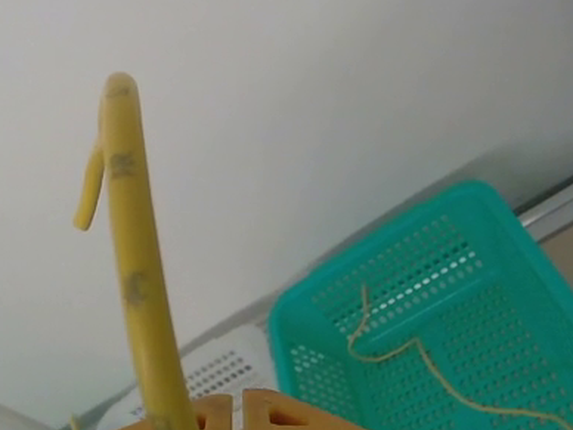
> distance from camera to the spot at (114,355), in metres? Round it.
around 0.77 metres
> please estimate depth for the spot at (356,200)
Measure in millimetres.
around 651 millimetres
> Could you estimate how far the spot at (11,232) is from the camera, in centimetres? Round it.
around 60 centimetres
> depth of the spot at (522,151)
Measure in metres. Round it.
around 0.65 metres
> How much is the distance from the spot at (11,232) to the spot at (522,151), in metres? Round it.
around 0.56 metres
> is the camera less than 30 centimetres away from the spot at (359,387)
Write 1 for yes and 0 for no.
0
